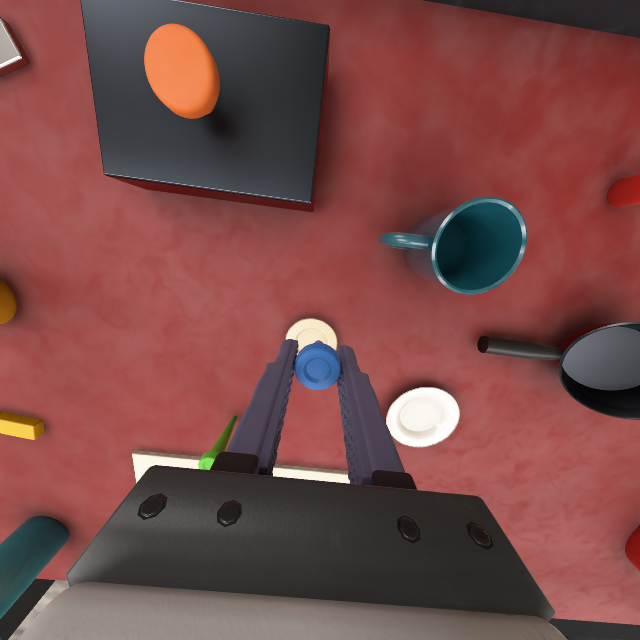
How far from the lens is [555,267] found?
266 millimetres

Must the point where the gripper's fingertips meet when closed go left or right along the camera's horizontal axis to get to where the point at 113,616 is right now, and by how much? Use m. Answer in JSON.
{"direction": "left", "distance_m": 0.027}

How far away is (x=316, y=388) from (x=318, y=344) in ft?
0.084

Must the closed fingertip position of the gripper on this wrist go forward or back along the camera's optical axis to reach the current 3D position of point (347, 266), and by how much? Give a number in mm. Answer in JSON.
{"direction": "forward", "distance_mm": 100}

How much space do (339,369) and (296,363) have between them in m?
0.024

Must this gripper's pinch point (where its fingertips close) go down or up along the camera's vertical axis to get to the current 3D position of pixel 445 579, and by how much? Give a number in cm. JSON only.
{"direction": "down", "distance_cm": 2.2}

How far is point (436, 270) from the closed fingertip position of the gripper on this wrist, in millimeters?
121

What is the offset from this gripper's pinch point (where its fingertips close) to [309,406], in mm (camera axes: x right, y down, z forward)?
(-13, 99, 157)

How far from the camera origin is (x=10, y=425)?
31.7 cm

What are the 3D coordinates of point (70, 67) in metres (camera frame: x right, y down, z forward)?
(-0.233, -0.235, 0.213)

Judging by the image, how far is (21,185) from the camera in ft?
0.793

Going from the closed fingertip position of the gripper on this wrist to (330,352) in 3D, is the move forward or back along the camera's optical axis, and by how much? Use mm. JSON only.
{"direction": "back", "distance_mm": 41}

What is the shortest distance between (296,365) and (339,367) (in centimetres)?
2.4

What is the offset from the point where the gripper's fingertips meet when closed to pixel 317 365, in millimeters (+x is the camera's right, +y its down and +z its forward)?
(1, 2, -38)

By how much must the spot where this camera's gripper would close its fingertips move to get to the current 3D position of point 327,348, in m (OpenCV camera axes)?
(0.006, -0.008, -0.039)

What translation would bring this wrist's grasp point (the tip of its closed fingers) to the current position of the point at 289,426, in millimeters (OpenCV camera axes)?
(-42, 132, 167)

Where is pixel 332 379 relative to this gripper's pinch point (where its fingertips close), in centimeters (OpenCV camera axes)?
(0.9, 1.0, -3.7)

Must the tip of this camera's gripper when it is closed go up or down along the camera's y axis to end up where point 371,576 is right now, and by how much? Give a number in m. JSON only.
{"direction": "down", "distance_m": 0.021}

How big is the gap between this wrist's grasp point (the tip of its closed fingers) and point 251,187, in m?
0.153

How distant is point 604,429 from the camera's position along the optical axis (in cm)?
33.4
